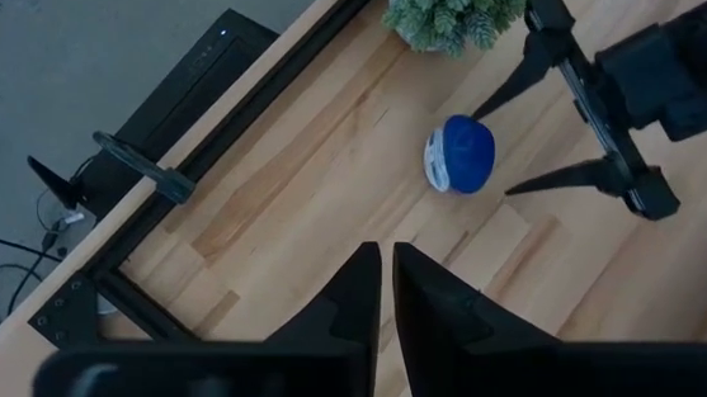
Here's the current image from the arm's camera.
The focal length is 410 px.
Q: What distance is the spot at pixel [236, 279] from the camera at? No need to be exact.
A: I'd estimate 41cm.
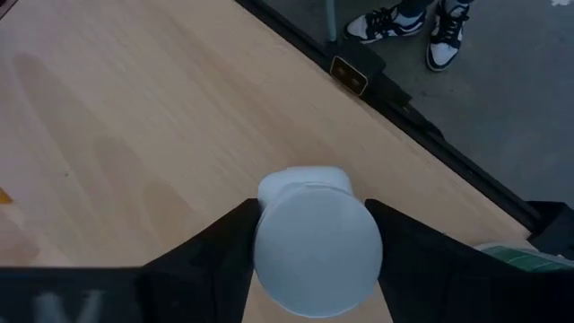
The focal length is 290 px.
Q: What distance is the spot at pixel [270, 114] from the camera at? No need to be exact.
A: I'd estimate 19cm.
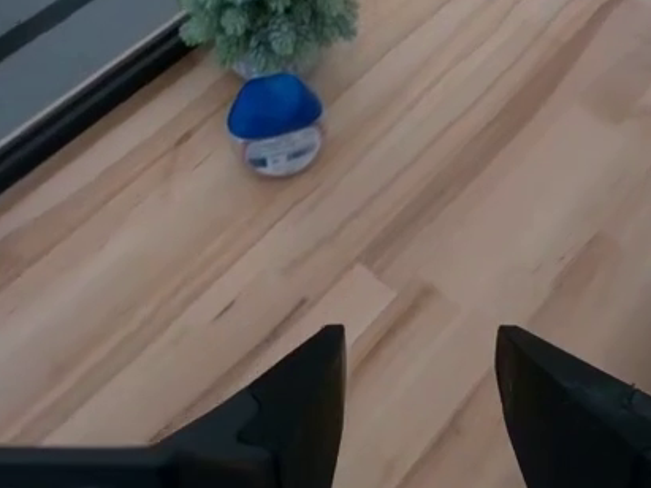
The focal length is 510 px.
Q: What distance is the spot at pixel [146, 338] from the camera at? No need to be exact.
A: I'd estimate 41cm.
